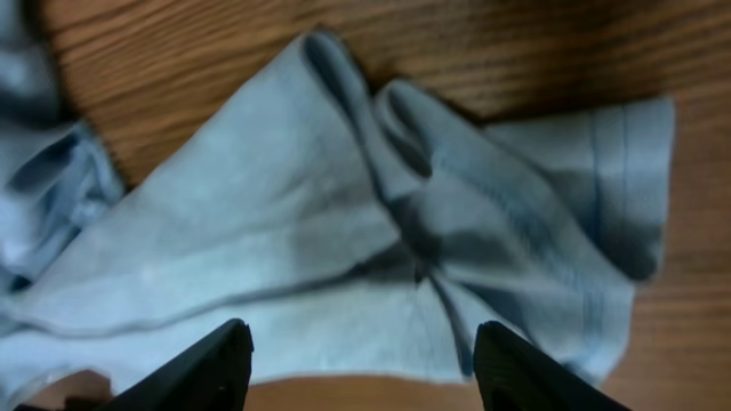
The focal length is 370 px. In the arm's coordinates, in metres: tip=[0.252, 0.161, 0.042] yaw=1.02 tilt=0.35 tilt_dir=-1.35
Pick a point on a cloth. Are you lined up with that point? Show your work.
Cloth: at (359, 223)
Where the gripper would land: (386, 257)
Gap right in the picture ≈ -0.008 m
Gap up in the picture ≈ 0.013 m
Picture right, in the arm's axes = (cos(yaw), sin(yaw)) = (cos(1.02), sin(1.02)) = (0.523, 0.852)
Picture up, in the arm's axes = (-sin(yaw), cos(yaw)) = (-0.852, 0.523)
Move = gap right × picture right + gap up × picture up = -0.008 × (0.523, 0.852) + 0.013 × (-0.852, 0.523) = (-0.015, 0.000) m
New position = tip + move = (0.252, 0.161) + (-0.015, 0.000) = (0.237, 0.161) m
Distance to move = √((-0.015)² + 0.000²) = 0.015 m
Lined up (within 0.02 m)? 0.015 < 0.02, so yes
